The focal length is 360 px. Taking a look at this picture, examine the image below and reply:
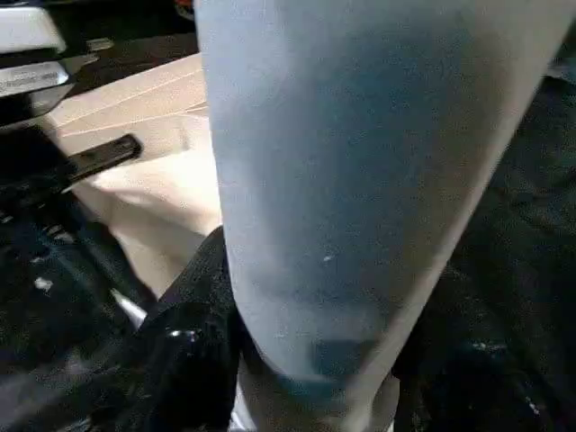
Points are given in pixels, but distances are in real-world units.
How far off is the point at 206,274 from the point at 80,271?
14.1 cm

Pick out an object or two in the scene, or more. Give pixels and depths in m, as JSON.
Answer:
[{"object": "tube", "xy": [359, 181], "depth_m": 0.048}]

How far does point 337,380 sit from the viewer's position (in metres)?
0.069

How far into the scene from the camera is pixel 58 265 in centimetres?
17.9

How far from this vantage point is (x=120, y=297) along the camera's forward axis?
0.617 ft

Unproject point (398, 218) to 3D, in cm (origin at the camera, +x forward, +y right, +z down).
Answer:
(5.1, 1.6, 0.0)

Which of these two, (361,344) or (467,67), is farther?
(361,344)

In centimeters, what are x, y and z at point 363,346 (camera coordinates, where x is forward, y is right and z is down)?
(6.5, 1.4, 2.3)

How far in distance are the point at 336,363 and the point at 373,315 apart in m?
0.014

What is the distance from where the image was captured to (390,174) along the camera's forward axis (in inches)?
1.84

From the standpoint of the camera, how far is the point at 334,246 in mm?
53

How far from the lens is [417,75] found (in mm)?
40

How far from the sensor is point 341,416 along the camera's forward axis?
7.6 centimetres

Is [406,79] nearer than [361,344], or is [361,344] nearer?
[406,79]

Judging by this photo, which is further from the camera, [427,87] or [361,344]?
[361,344]

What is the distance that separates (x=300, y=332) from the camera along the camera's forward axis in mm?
64
